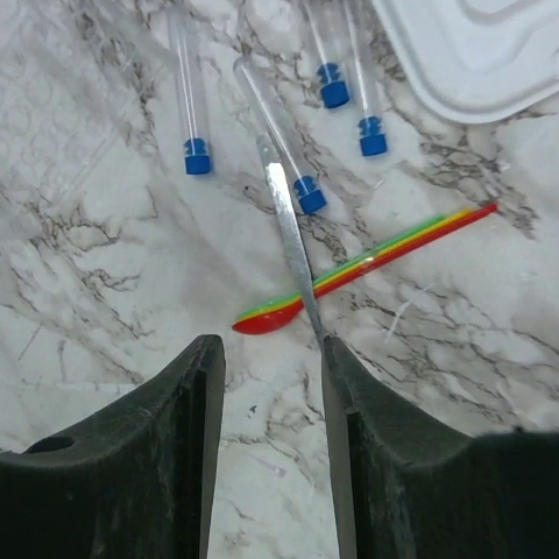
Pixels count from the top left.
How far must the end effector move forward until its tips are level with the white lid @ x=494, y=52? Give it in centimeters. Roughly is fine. 14 cm
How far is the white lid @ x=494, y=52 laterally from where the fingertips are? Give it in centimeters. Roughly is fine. Right by 10 cm
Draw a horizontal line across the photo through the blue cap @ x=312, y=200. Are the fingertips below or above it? Below
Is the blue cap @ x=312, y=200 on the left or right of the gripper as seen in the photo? Right
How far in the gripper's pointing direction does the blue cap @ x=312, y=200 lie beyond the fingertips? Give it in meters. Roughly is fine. 0.11 m
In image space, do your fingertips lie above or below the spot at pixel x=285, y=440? Above
